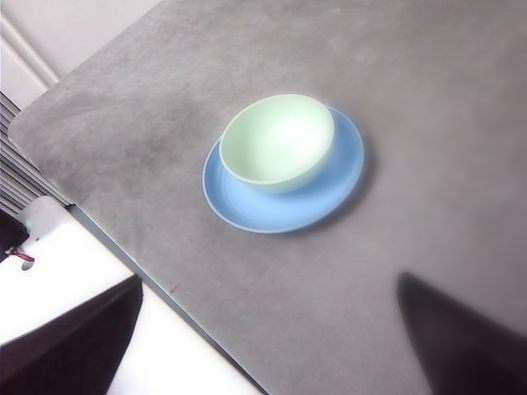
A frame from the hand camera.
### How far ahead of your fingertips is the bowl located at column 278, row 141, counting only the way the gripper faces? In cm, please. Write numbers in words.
thirty-six centimetres

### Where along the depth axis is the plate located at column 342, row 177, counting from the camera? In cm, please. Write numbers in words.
forty-three centimetres

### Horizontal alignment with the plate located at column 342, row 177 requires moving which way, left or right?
right

